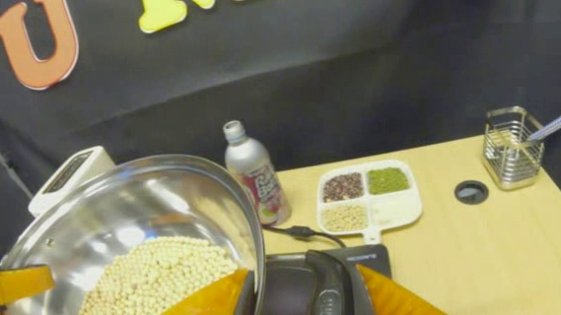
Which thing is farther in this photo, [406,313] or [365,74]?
[365,74]

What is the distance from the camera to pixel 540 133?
1.052ft

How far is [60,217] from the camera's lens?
0.841 feet

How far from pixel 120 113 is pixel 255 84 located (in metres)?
0.353

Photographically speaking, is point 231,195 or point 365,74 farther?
point 365,74

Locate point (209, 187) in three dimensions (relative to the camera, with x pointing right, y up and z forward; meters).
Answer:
(-0.052, -0.025, 0.226)

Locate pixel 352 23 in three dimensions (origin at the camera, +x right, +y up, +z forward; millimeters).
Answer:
(137, 294, 550)

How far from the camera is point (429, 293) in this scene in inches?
12.03

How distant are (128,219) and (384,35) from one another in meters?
0.558

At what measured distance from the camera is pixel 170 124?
0.719 m

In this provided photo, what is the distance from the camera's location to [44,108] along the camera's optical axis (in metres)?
0.683

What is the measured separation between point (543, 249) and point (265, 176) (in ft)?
1.332

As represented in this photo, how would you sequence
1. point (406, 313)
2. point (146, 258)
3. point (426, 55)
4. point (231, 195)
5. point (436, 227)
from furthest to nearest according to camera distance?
point (426, 55)
point (436, 227)
point (146, 258)
point (231, 195)
point (406, 313)

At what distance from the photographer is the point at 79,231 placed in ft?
0.840

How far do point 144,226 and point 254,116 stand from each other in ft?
1.548

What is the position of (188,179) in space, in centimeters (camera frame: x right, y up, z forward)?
(-7.1, -2.0, 24.0)

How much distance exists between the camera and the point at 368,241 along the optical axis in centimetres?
39.4

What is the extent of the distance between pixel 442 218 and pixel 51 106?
0.930m

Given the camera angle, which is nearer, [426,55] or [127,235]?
[127,235]

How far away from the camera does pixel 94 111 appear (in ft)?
2.314

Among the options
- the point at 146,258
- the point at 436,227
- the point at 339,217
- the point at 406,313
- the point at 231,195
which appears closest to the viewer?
the point at 406,313

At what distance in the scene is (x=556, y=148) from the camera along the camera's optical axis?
1.949 feet

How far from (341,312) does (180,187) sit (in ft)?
0.582
